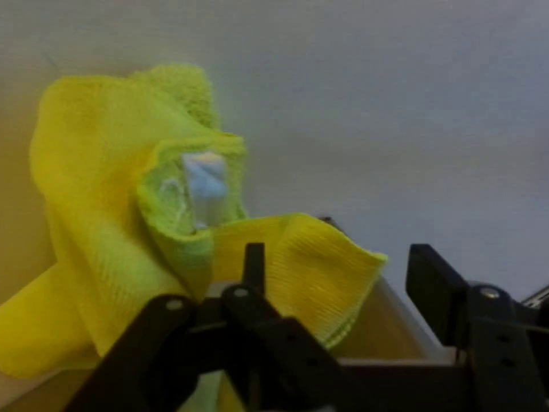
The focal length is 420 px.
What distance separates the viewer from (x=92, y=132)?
0.16 meters

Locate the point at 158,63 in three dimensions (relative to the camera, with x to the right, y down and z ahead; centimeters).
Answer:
(-5.3, -6.5, 19.2)

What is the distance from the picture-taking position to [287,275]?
0.17 meters

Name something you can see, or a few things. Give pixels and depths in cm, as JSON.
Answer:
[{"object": "towel", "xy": [95, 171], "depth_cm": 16.0}]

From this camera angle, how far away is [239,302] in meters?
0.12

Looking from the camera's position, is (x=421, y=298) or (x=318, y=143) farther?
(x=318, y=143)

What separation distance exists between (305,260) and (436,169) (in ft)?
0.58

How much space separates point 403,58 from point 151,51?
0.14 m

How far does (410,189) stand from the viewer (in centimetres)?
31.0

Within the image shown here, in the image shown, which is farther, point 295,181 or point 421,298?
point 295,181

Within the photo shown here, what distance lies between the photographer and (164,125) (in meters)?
0.17

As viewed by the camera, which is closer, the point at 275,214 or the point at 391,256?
the point at 275,214

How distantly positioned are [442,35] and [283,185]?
12.5 cm

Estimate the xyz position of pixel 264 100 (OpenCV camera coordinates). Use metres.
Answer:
(-0.006, -0.056, 0.224)

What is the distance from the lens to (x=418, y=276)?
0.16 metres

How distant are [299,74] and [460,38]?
0.10m

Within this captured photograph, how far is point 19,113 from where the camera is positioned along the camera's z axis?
18.2 cm

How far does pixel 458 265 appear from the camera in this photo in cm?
39.9
